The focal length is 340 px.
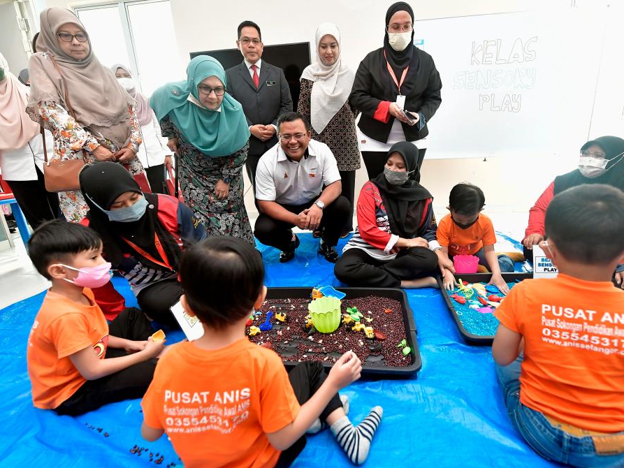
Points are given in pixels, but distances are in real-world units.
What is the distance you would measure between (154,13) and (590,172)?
503cm

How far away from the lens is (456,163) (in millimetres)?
4148

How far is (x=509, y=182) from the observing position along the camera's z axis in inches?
163

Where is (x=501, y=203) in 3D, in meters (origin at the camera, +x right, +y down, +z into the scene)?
(2.39, -0.38, 4.21)

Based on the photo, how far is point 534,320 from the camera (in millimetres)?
988

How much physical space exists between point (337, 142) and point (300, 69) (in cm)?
127

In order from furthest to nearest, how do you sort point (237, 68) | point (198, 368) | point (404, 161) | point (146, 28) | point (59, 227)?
point (146, 28) > point (237, 68) > point (404, 161) > point (59, 227) > point (198, 368)

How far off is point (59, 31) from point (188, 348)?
2295mm

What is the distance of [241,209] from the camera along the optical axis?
293 centimetres

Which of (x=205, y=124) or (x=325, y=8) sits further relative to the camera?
(x=325, y=8)

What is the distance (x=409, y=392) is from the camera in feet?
4.64

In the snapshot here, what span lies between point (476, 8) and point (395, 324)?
355 centimetres

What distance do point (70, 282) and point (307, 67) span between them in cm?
258

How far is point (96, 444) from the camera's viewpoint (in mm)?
1267

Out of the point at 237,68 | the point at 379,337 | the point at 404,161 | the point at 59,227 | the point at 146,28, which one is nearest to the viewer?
the point at 59,227

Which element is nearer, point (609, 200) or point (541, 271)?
point (609, 200)

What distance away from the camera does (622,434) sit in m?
0.91

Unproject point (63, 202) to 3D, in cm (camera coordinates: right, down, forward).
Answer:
(-172, -22, 238)

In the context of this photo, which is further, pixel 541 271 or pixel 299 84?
pixel 299 84

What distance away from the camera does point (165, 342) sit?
1884 millimetres

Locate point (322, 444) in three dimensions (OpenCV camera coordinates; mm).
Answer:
(38, 749, 1201)

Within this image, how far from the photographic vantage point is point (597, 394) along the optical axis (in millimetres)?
930

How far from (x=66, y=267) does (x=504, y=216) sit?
13.5 feet
